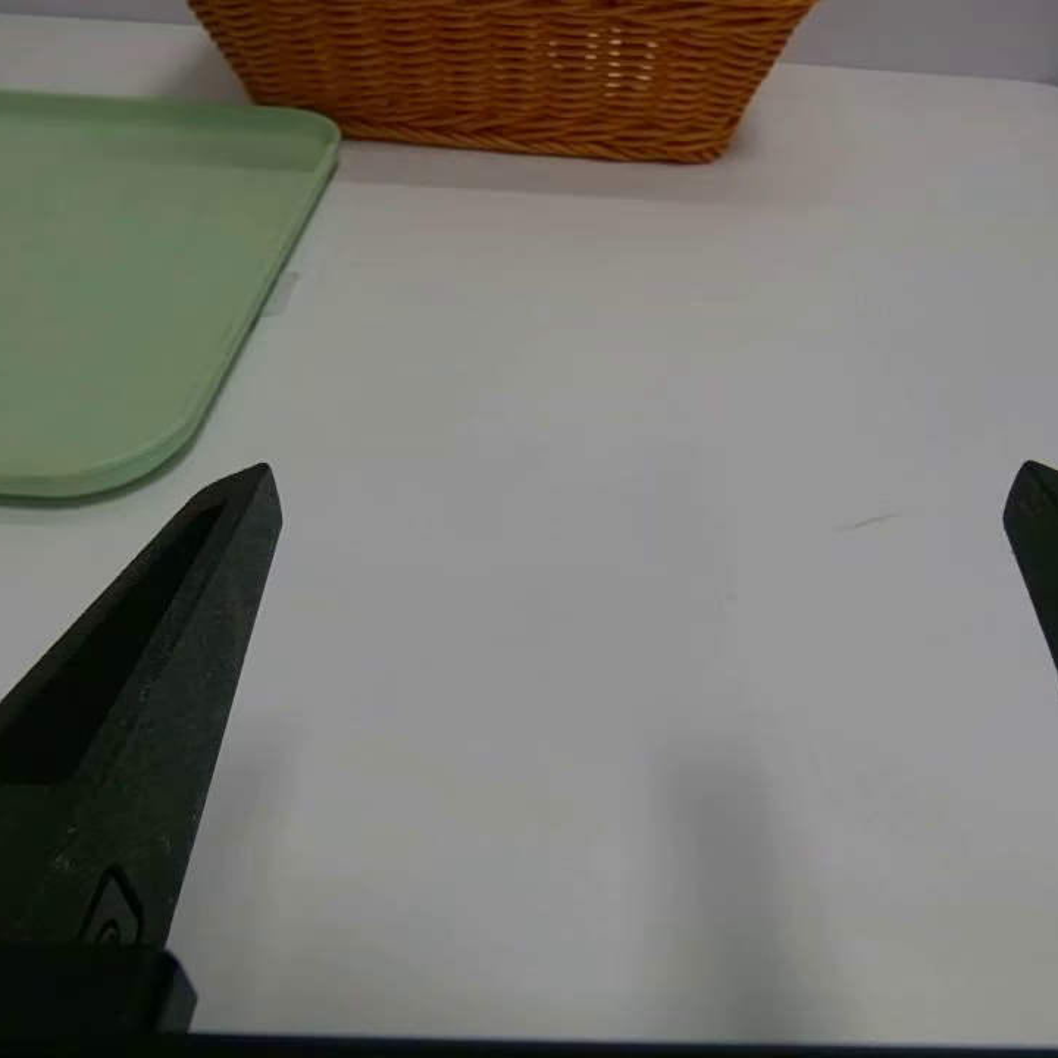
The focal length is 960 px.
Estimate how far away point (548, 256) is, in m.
0.38
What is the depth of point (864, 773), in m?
0.21
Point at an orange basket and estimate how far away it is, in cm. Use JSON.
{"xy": [598, 78], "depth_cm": 41.2}
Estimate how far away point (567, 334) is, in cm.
33.5
